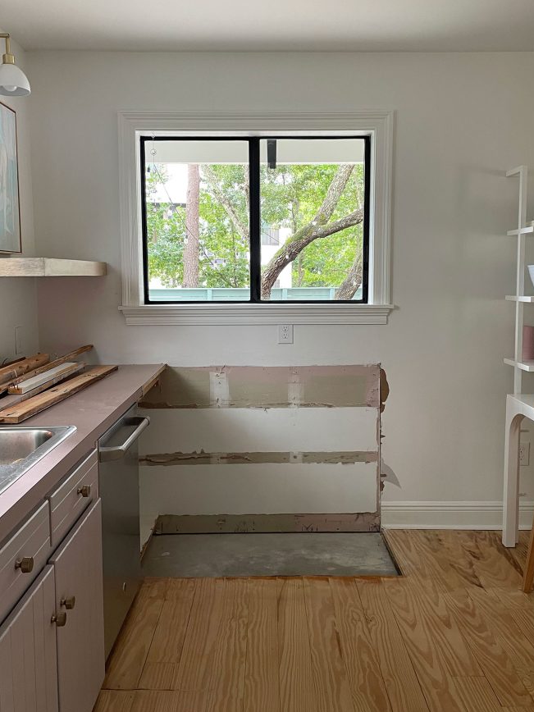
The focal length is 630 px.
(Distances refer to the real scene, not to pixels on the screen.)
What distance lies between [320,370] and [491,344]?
88cm

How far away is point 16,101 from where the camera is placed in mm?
2849

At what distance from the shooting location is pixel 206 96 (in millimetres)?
3018

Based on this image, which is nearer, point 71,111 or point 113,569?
point 113,569

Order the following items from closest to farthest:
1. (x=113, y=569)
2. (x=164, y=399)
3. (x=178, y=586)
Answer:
(x=113, y=569) → (x=178, y=586) → (x=164, y=399)

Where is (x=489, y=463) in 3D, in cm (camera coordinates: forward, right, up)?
(327, 114, -55)

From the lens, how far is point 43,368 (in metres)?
2.67

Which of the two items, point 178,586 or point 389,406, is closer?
point 178,586

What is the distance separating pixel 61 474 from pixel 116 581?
805 mm

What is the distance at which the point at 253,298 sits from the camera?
3.25m

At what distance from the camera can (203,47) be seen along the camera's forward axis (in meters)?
2.94

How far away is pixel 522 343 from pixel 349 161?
124 cm

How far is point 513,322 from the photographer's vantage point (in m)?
3.19

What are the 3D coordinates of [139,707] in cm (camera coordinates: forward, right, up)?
(197, -40, -109)

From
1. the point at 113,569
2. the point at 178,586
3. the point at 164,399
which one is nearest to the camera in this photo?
the point at 113,569

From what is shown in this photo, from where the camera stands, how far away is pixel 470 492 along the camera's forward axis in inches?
129

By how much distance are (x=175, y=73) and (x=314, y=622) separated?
99.4 inches

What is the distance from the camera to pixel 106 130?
303cm

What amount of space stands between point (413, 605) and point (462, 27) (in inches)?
96.1

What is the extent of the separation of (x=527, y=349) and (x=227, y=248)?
1557mm

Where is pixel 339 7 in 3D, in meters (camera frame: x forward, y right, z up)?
(2.50, 0.29, 1.40)

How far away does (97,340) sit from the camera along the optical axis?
3.16 metres

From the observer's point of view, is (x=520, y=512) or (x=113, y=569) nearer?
(x=113, y=569)
